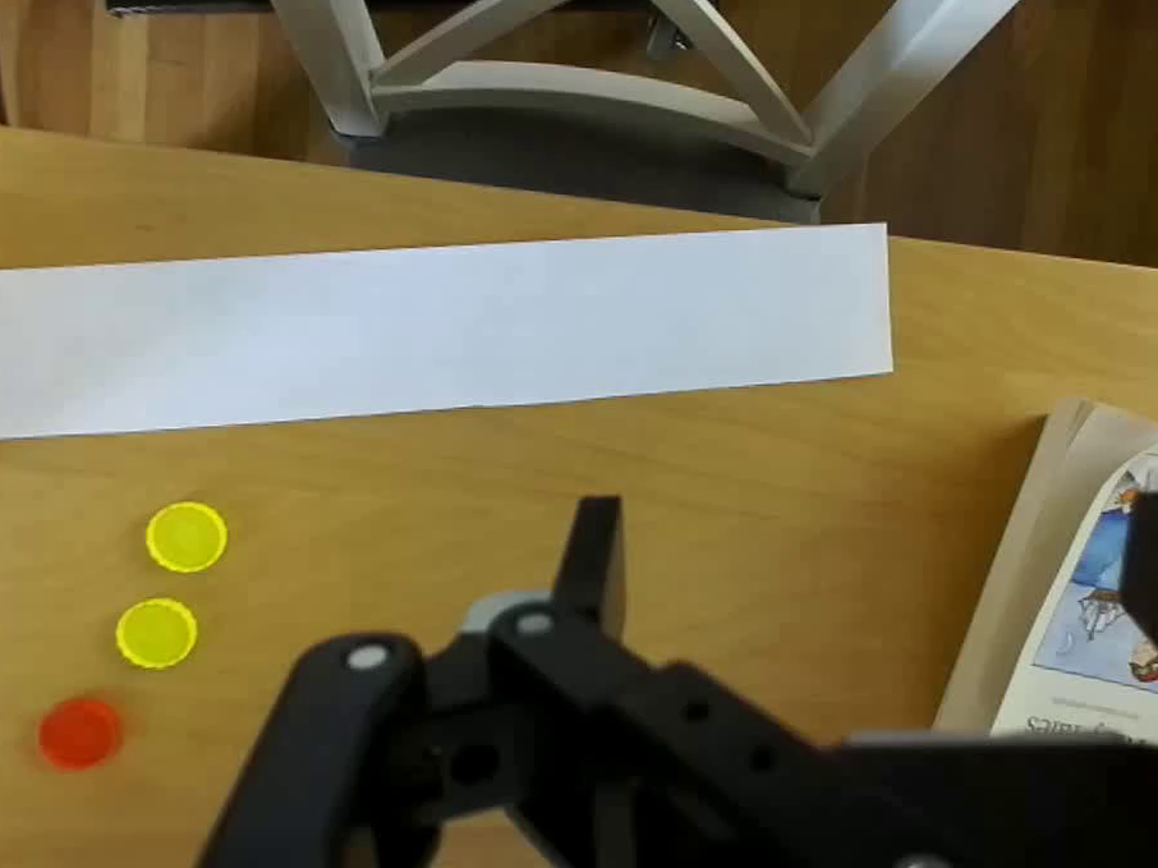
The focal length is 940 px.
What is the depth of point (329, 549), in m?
0.44
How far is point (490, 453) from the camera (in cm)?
44.6
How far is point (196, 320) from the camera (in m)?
0.42
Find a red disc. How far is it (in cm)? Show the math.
Position in the image: (78, 734)
Opposite edges: (80, 697), (80, 770)
Apparent size = 770 - 697 = 73 px
Physical size ≈ 3.3 cm
Distance = focal length · physical size / apparent size = 940 · 3.3 / 73 = 42.5 cm
